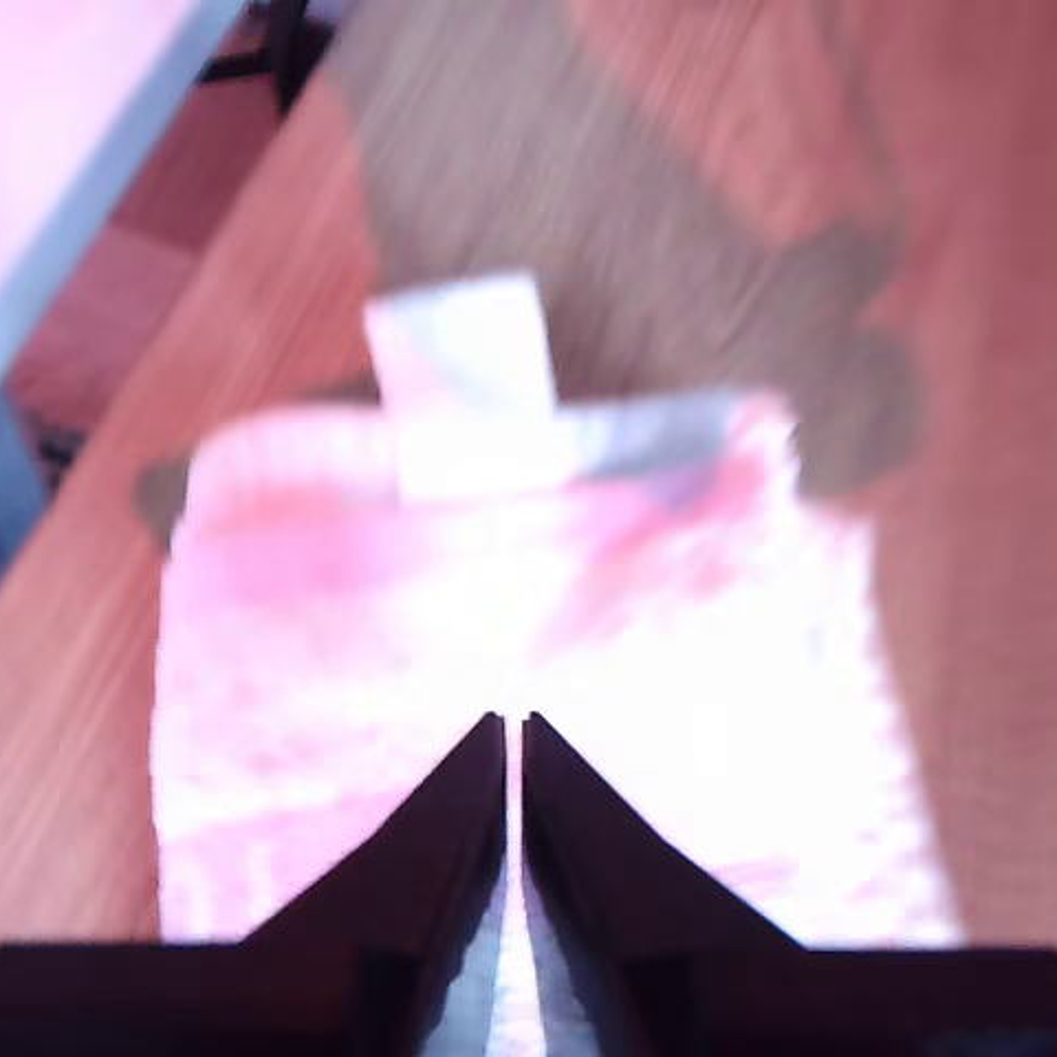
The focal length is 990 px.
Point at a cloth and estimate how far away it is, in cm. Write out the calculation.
Position in the image: (382, 582)
Endpoints: (165, 606), (874, 611)
Size in the image = sqrt((874 - 165)^2 + (611 - 606)^2) = 709 px
True size: about 14.4 cm
Depth = focal length * true size / size in the image = 990 * 14.4 / 709 = 20.1 cm
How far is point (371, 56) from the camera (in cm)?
26.1
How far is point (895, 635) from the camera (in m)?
0.21
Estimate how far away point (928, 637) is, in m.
0.21
